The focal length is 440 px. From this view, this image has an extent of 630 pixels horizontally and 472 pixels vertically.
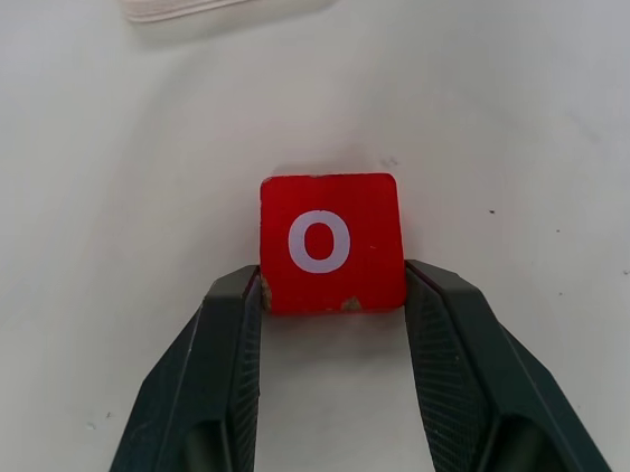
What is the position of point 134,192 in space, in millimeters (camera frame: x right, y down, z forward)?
(-47, -11, 114)

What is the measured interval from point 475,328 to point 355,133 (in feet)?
0.221

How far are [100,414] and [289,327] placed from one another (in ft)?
0.155

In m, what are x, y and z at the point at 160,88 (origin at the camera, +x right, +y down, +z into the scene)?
(-0.043, -0.041, 0.123)

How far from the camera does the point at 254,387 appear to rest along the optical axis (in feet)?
0.255

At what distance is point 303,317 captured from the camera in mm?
107

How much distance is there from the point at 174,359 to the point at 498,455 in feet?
0.161

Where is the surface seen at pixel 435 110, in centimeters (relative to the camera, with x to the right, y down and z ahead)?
(3.3, -3.5, 12.2)

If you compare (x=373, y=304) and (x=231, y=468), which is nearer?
(x=231, y=468)

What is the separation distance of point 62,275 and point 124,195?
0.99 inches

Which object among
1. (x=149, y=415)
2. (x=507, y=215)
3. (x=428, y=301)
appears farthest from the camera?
(x=507, y=215)

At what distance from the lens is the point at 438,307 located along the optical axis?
7.6cm

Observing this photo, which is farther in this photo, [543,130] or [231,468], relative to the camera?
[543,130]

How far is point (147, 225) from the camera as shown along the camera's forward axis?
111mm

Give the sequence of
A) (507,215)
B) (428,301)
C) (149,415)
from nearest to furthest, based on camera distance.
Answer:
1. (149,415)
2. (428,301)
3. (507,215)

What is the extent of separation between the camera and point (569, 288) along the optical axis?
108 millimetres

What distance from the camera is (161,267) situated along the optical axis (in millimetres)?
109

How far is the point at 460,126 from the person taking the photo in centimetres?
12.0

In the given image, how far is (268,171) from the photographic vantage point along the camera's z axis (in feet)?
0.382

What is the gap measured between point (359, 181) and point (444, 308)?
3.7 centimetres

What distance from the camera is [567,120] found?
12.2cm

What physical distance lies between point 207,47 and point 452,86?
0.070 metres

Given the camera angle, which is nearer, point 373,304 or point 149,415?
point 149,415
